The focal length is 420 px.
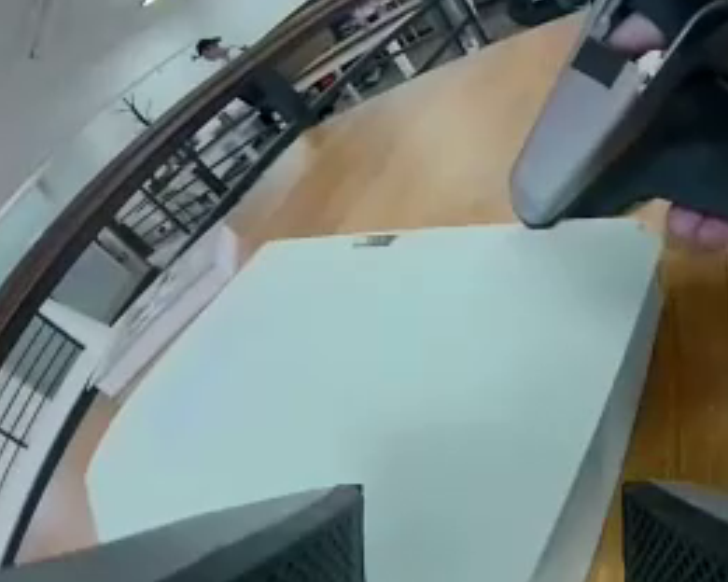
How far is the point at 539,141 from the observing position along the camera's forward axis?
0.456 feet

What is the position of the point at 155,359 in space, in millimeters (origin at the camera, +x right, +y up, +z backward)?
(-291, -92, -596)

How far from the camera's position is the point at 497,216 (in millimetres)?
301

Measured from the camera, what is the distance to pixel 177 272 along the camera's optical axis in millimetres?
643

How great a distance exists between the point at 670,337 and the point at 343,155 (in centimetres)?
59.8

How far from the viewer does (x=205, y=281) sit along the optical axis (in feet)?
1.871

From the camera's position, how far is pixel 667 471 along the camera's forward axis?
0.130m

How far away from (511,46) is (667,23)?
1.951 feet

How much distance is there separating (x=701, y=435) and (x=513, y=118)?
1.192 ft

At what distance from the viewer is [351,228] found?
0.453 metres

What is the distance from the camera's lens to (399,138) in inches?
22.45

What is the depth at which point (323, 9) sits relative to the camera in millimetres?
1230

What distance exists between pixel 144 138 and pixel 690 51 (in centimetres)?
103.6

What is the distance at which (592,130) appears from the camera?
120mm

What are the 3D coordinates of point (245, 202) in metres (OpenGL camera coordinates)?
(-0.246, 0.177, -0.890)

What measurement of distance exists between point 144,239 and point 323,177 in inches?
262.79

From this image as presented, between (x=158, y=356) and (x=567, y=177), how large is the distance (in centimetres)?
59.6

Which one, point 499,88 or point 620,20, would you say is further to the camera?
point 499,88

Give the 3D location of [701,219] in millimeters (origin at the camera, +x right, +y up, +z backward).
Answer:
(135, 31, -134)
